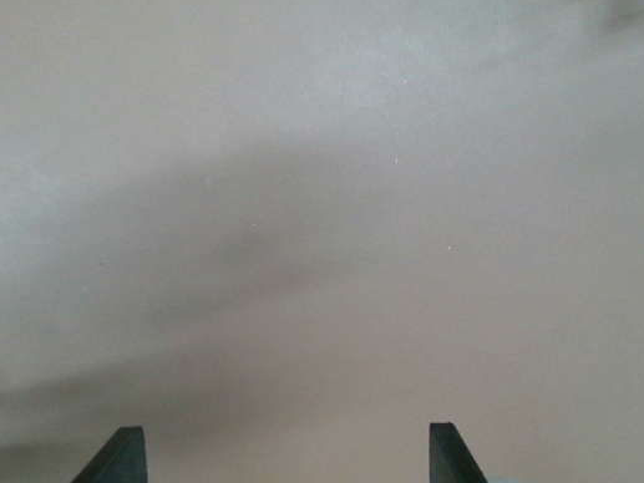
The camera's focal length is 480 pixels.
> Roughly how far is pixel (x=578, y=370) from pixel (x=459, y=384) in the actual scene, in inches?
approx. 5.6 inches
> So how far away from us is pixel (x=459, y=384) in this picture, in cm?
approx. 57.0 centimeters
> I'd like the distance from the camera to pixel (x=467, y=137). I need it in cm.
approx. 49.9 centimeters
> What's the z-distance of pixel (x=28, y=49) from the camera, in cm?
approx. 47.5 centimeters
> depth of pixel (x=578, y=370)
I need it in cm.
approx. 56.7 centimeters
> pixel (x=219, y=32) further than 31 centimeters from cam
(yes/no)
yes
